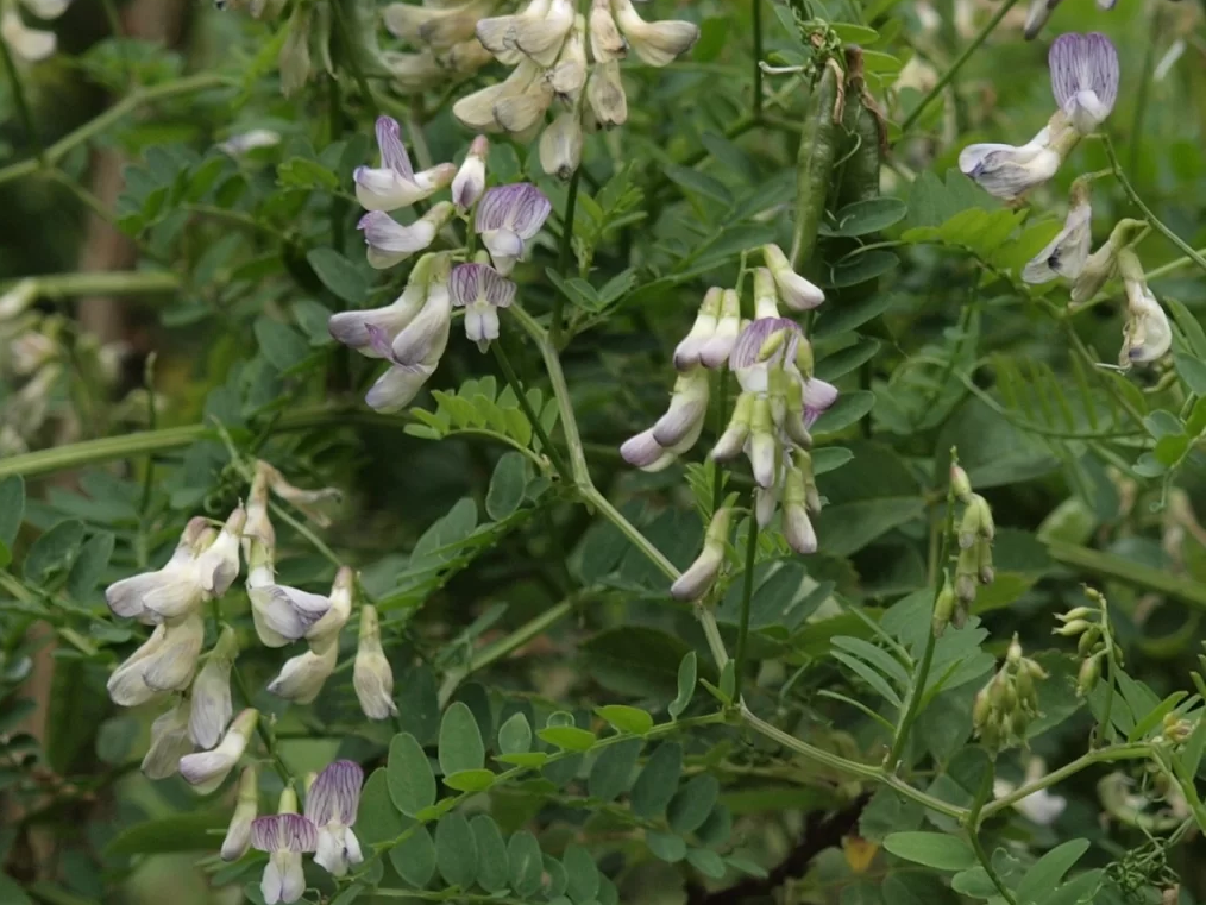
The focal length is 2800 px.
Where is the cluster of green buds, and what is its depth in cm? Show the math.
Location: (966, 553)
Edge pixels: (956, 448), (956, 624)
Size in pixels = 624 − 448 = 176 px
True size ≈ 2.0 cm
Distance from the camera = focal length × true size / size in pixels = 2800 × 2.0 / 176 = 31.8 cm
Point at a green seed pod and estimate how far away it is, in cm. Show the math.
Location: (815, 167)
Edge pixels: (799, 272), (830, 61)
Size in pixels = √((830 − 799)² + (272 − 61)²) = 213 px
True size ≈ 2.6 cm
Distance from the camera = focal length × true size / size in pixels = 2800 × 2.6 / 213 = 34.2 cm
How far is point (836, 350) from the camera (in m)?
0.35
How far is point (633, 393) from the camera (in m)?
0.40
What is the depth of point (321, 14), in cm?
37.8
